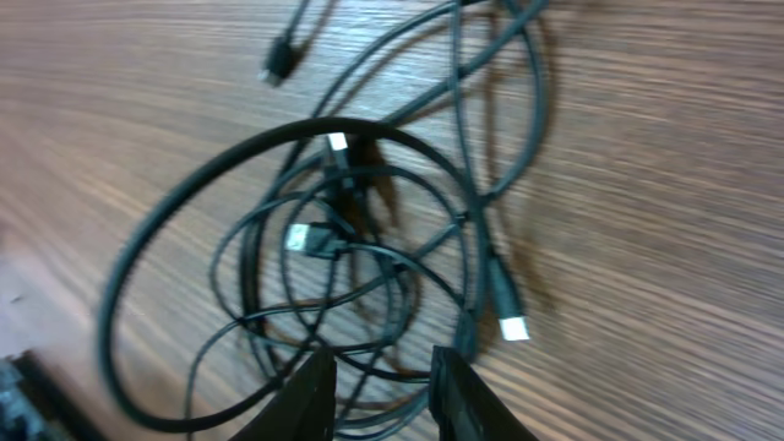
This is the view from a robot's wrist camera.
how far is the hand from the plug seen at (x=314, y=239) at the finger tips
I'd put it at 8.7cm.
